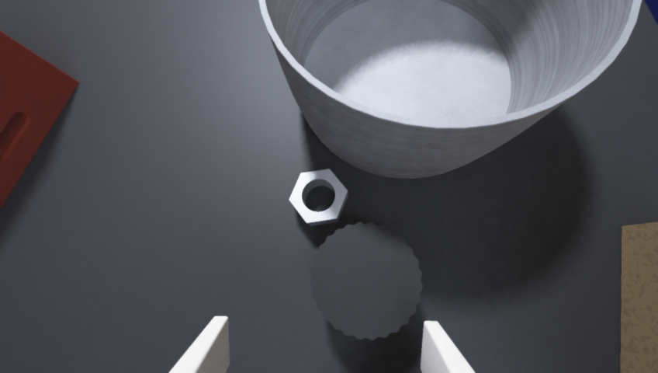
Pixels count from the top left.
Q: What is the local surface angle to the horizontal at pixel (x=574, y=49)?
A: 89°
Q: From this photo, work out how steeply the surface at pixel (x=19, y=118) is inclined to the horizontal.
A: 90°
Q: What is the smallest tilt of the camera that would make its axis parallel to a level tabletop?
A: 75°
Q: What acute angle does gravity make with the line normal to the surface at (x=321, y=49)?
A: 0°
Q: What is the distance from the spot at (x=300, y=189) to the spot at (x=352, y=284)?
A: 0.05 metres
